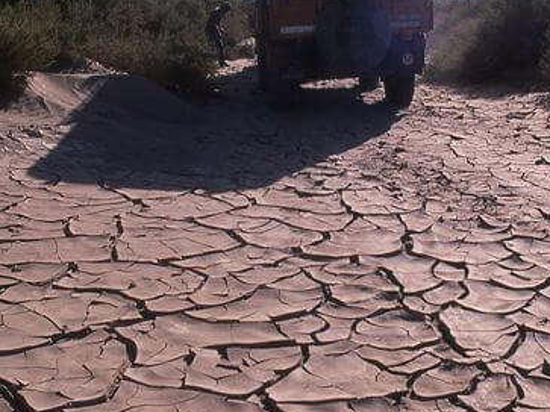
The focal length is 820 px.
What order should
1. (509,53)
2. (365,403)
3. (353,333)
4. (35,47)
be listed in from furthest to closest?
(509,53) → (35,47) → (353,333) → (365,403)

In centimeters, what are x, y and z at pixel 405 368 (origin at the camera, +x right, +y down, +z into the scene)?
(62, 77, 389)

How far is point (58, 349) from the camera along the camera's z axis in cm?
418

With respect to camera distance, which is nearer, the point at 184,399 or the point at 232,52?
the point at 184,399

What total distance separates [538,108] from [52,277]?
8128 mm

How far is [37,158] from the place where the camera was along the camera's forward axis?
8249mm

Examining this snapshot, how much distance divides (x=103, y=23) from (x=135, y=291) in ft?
38.4

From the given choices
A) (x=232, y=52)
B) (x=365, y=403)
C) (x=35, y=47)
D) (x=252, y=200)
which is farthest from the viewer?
(x=232, y=52)

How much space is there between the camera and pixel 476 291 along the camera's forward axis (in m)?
4.80

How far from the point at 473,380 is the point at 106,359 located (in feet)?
5.77

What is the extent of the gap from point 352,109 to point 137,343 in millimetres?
8312

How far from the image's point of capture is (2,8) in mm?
13689

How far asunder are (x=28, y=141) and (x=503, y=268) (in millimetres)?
5482

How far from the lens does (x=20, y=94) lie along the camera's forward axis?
10.0 metres

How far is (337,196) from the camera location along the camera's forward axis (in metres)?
7.10

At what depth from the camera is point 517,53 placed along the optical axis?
47.5 feet

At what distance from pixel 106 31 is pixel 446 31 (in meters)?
11.1

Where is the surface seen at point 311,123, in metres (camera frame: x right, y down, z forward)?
(0.49, -1.11, 11.05)

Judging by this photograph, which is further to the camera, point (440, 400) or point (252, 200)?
point (252, 200)

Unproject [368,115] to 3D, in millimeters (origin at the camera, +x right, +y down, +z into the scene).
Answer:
(1322, -1266, 11502)

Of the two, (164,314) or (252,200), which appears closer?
(164,314)

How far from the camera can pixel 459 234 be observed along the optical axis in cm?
589

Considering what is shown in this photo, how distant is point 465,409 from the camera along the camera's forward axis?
3.51 m
